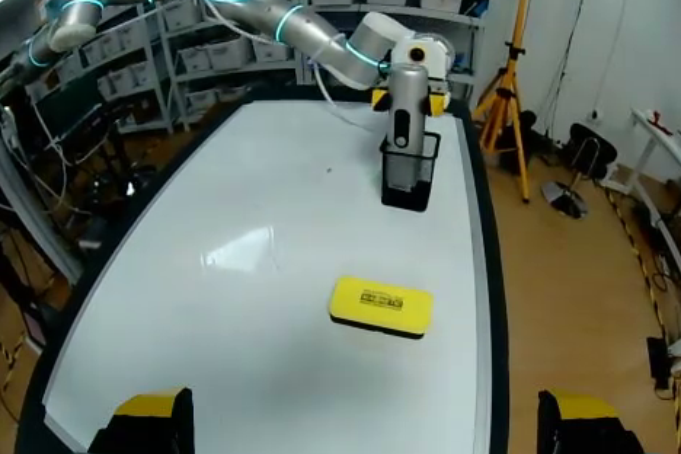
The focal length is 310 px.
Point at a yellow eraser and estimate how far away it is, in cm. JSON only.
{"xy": [365, 304], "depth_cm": 33.0}
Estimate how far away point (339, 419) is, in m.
0.274
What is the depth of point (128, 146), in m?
2.245
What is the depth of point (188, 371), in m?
0.293
